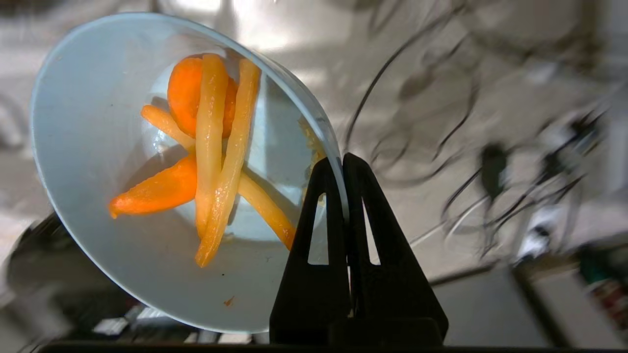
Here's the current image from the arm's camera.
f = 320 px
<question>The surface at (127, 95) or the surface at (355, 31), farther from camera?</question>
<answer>The more distant is the surface at (355, 31).</answer>
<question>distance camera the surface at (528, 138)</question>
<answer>It's 62.2 cm away.</answer>
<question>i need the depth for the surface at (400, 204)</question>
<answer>Approximately 71.8 cm.</answer>
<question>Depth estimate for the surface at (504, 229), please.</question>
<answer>78.4 cm.</answer>
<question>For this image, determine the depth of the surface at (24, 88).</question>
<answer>Looks like 52.5 cm.</answer>
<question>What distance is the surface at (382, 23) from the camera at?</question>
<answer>Estimated at 48.5 cm.</answer>
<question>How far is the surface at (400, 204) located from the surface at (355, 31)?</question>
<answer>38.8 cm</answer>
